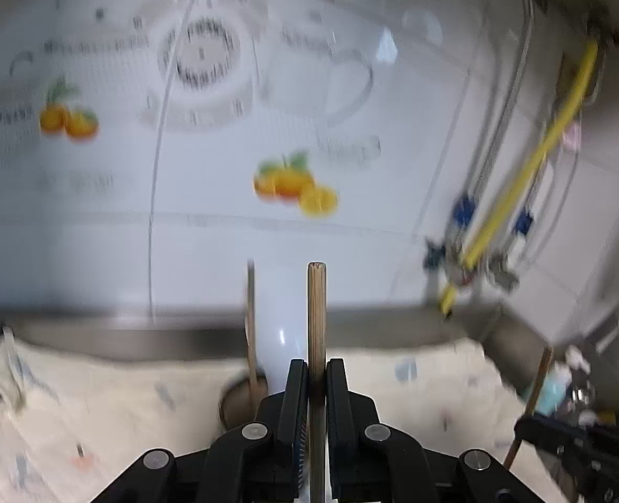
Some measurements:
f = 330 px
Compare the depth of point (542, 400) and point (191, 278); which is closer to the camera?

point (191, 278)

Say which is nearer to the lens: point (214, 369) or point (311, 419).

Going with point (311, 419).

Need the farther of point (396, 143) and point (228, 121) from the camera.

That's point (396, 143).

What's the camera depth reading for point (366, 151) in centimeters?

Roughly 35.0 centimetres from the viewpoint.

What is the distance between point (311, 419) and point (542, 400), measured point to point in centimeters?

I get 55.5 centimetres.

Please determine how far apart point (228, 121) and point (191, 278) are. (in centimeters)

17.4 centimetres

